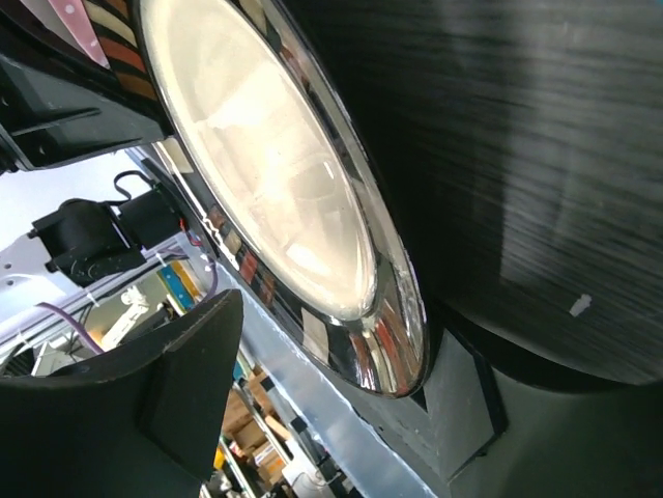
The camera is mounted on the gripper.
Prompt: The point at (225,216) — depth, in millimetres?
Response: approx. 251 mm

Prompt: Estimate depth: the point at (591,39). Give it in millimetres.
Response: approx. 64 mm

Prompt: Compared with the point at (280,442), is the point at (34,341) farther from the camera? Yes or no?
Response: no

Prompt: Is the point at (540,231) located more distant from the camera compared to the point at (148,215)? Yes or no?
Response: no

